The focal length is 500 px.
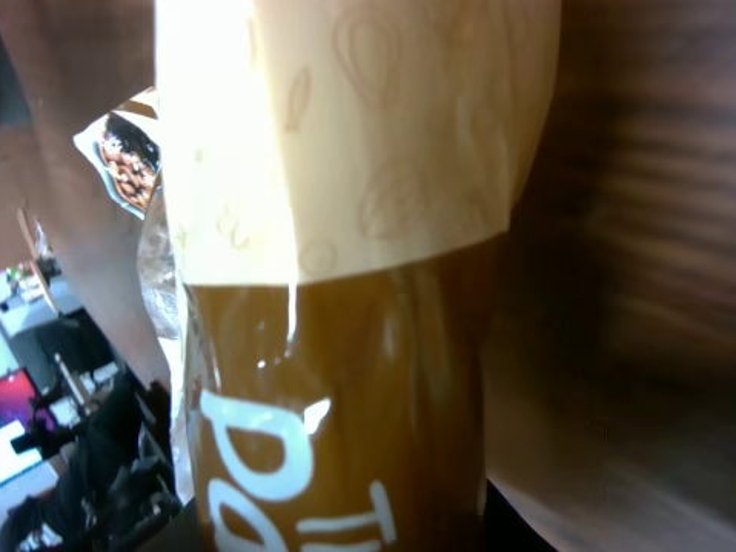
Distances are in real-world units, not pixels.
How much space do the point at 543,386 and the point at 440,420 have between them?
0.037m

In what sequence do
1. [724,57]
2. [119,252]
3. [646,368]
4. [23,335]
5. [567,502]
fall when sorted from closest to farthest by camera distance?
1. [724,57]
2. [646,368]
3. [567,502]
4. [119,252]
5. [23,335]

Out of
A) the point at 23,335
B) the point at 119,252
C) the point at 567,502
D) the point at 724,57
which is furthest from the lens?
the point at 23,335

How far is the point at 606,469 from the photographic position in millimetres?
89

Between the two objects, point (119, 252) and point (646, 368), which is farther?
point (119, 252)

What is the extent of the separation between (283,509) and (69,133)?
31.4 centimetres

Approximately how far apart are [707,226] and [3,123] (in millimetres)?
471

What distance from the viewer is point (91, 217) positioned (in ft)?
1.158

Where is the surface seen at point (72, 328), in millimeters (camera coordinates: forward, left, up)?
(2909, 1751, -310)

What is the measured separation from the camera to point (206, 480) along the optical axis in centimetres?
6.6

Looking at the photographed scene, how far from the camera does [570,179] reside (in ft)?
0.237

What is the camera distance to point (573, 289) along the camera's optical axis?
0.259 ft

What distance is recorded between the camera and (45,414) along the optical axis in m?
2.749

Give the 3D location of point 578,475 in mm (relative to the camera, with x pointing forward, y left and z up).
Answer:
(94, -40, -38)

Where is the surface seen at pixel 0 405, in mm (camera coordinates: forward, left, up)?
(2703, 2037, -716)

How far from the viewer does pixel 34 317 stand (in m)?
2.934

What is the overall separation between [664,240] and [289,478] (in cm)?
5.7

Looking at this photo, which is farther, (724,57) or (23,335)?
(23,335)

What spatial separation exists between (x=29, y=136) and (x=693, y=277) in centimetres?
49.9

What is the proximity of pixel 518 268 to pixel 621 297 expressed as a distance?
17 mm

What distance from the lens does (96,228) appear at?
0.354 metres

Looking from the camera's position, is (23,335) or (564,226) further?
(23,335)

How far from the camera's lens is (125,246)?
309 mm
